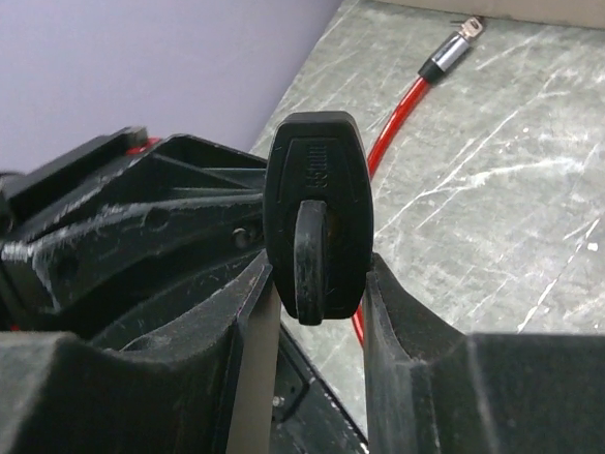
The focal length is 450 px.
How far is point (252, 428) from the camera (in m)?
0.086
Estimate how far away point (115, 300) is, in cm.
15.6
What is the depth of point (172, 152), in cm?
20.0
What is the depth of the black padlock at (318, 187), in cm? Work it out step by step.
Actual size ≈ 5.6 cm
Opposite edges: (318, 112), (318, 323)
Apparent size = 323 - 112 = 211 px
Distance = focal length · actual size / apparent size = 450 · 5.6 / 211 = 11.9 cm
